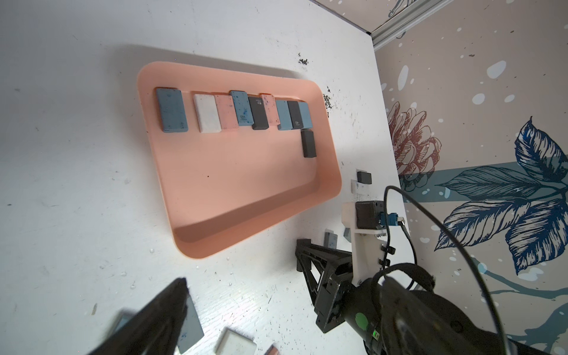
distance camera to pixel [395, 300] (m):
0.084
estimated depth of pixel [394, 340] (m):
0.084
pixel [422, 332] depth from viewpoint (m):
0.068
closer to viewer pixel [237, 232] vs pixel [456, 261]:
pixel [237, 232]
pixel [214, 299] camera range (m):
0.234
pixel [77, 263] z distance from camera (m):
0.170
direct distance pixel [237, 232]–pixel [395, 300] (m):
0.193
